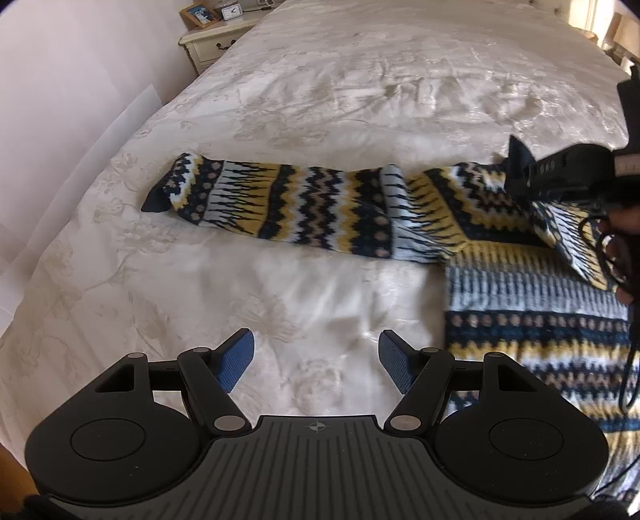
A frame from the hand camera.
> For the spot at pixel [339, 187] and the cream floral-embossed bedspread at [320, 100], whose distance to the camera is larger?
The farther one is the cream floral-embossed bedspread at [320, 100].
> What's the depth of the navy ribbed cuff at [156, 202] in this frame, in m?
The camera is 0.325 metres from the navy ribbed cuff at [156, 202].
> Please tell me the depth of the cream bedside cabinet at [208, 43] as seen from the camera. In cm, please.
The depth is 111.2 centimetres.
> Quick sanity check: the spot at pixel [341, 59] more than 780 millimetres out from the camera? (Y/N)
N
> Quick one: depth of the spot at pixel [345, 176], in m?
The camera is 0.339 metres from the spot at pixel [345, 176].
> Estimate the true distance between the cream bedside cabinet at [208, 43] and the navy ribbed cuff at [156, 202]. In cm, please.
approx 135.6 centimetres
